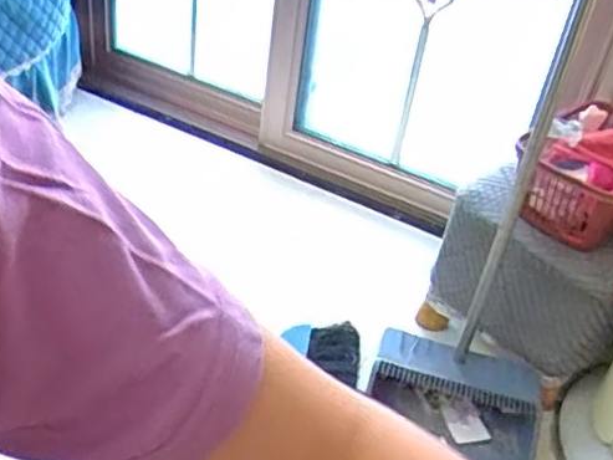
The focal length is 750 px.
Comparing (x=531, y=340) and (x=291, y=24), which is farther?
(x=291, y=24)

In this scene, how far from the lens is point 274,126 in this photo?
65.14 inches

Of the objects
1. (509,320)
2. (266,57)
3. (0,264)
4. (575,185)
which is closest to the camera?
(0,264)

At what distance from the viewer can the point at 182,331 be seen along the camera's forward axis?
0.215m

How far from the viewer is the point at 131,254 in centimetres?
20.8

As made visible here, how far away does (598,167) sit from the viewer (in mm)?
1169

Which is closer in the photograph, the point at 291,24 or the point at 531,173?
the point at 531,173

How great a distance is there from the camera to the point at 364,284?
173.8 centimetres

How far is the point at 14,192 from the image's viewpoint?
0.181m

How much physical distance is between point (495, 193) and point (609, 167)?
173mm

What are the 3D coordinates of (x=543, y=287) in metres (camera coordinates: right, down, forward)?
(0.352, 0.086, 1.133)

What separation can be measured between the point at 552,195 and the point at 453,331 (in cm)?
31.9

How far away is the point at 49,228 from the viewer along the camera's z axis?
7.46 inches

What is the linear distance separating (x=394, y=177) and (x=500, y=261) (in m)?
0.507

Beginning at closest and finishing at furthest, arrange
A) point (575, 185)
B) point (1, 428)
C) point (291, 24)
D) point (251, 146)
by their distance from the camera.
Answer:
point (1, 428) < point (575, 185) < point (291, 24) < point (251, 146)

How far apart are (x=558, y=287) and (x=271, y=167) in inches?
28.81

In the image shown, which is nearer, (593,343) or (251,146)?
(593,343)

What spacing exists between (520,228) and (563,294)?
0.120m

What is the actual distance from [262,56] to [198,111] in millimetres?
291

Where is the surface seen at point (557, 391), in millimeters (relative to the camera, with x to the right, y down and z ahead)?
(388, 249, 1182)

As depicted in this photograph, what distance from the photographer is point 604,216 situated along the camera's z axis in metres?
1.096

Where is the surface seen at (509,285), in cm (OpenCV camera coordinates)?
(31.1, 8.5, 117.0)

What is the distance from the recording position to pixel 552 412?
1191mm
